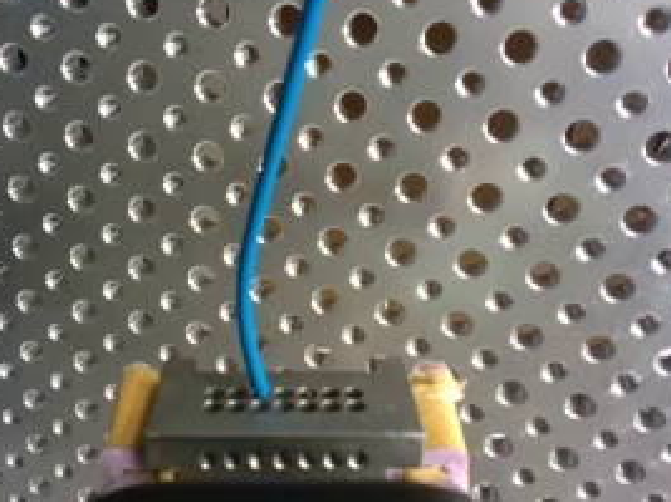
Depth to pixel (31,139), please.
Answer:
~8.9 inches
Estimate depth: the table near (556,214).
Answer:
~8.5 inches
Between the table near (556,214) and pixel (16,76), what's the distance?
Answer:
~6.3 inches
For this image, is pixel (16,76) less than 6.3 inches away from the camera? Return a boolean.
Answer:
False
Estimate depth: pixel (179,23).
Answer:
~8.2 inches
